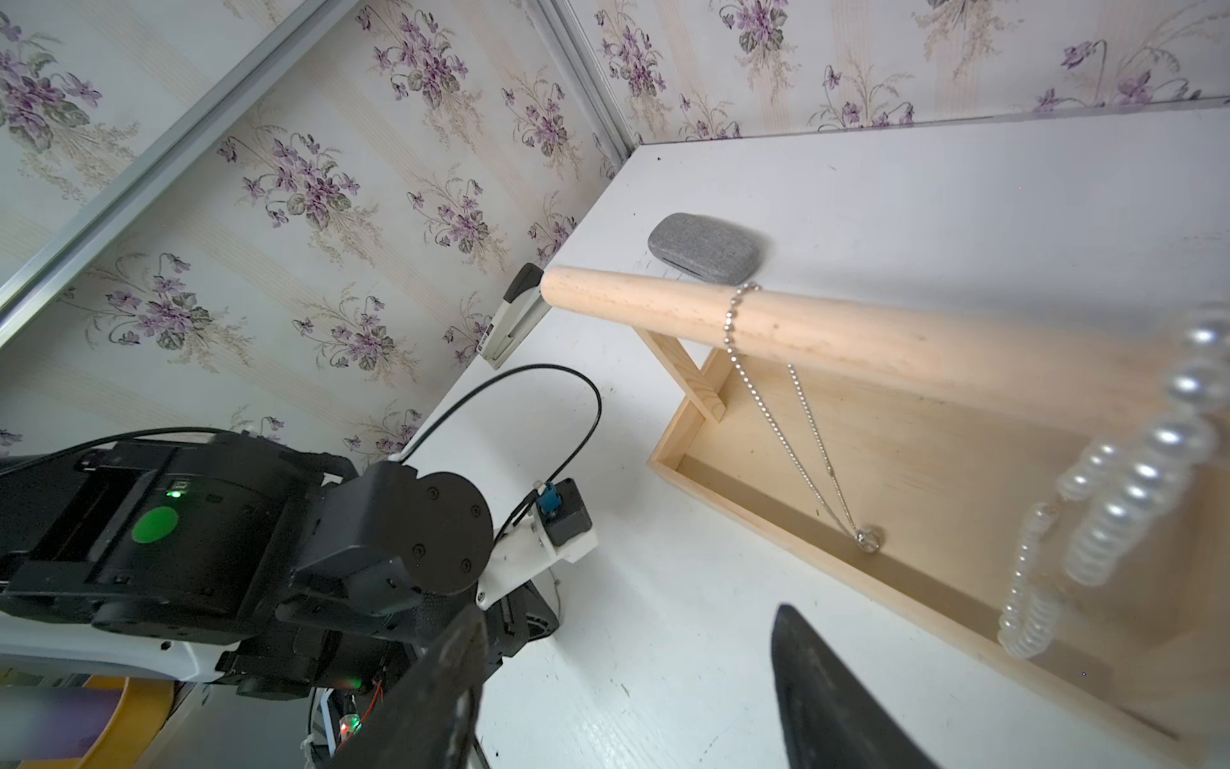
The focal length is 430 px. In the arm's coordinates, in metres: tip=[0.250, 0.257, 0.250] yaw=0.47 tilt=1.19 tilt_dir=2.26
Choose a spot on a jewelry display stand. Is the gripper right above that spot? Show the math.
Jewelry display stand: at (945, 450)
Going straight down, the gripper lands at: (819, 708)
Offset right in the image: about 0.119 m
Offset up in the image: about 0.133 m
Image right, in the arm's axes = (cos(yaw), sin(yaw)) = (cos(0.47), sin(0.47)) = (0.892, 0.453)
Image up, in the arm's axes = (-sin(yaw), cos(yaw)) = (-0.453, 0.892)
Move = offset right * image right + offset up * image up = 0.119 * (0.892, 0.453) + 0.133 * (-0.453, 0.892) = (0.046, 0.173) m
Target = tip + move = (0.250, 0.257) + (0.046, 0.173) = (0.296, 0.430) m
Distance to move = sqrt(0.046^2 + 0.173^2) = 0.179 m
Lined up (within 0.02 m)? 0.179 >= 0.02, so no
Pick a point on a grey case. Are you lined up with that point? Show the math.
Grey case: at (706, 247)
Going straight down, the gripper lands at: (819, 708)
Offset right in the image: about -0.008 m
Offset up in the image: about 0.395 m
Image right, in the arm's axes = (cos(yaw), sin(yaw)) = (cos(0.47), sin(0.47)) = (0.892, 0.453)
Image up, in the arm's axes = (-sin(yaw), cos(yaw)) = (-0.453, 0.892)
Move = offset right * image right + offset up * image up = -0.008 * (0.892, 0.453) + 0.395 * (-0.453, 0.892) = (-0.186, 0.349) m
Target = tip + move = (0.250, 0.257) + (-0.186, 0.349) = (0.064, 0.606) m
Distance to move = sqrt((-0.186)^2 + 0.349^2) = 0.395 m
Lined up (within 0.02 m)? 0.395 >= 0.02, so no
